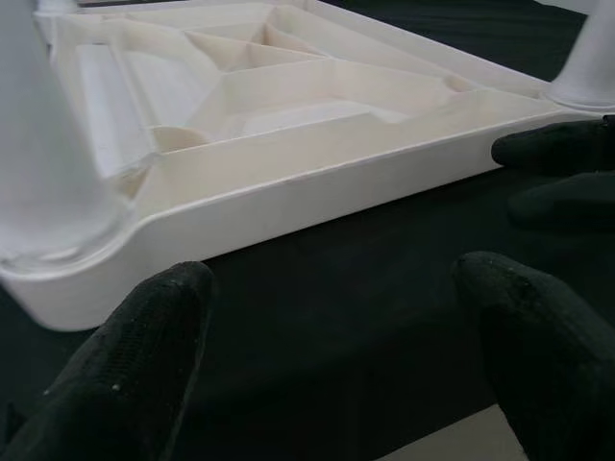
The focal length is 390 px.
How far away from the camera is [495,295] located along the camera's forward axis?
3.12 inches

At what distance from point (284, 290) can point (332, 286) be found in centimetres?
2.4

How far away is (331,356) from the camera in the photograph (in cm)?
17.2

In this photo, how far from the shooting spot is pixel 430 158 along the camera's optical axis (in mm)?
233

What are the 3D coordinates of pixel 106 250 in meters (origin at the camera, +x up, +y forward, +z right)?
(-0.008, 0.156, -0.083)

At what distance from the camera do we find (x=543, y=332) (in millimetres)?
66

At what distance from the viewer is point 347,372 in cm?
17.2

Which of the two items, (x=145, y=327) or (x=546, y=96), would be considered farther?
(x=546, y=96)

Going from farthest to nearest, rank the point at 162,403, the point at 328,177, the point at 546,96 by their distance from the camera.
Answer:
the point at 546,96
the point at 328,177
the point at 162,403

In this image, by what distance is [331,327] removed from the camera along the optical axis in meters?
0.18

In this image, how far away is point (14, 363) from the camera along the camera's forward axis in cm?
15.7

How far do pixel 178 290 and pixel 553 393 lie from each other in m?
0.07

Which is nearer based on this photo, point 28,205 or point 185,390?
point 185,390

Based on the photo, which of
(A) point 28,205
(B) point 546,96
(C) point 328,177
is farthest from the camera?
(B) point 546,96

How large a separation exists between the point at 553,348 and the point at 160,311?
2.70 inches

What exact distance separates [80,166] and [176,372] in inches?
4.06

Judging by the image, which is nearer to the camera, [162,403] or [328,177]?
[162,403]

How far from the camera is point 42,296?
0.497 feet

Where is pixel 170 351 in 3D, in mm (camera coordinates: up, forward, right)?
(-22, 72, -26)

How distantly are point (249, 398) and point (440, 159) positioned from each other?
0.562ft

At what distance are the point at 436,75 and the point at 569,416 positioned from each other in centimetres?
33.5

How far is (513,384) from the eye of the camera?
2.94 inches

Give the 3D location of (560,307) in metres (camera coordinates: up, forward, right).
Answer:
(-0.013, 0.068, 0.043)
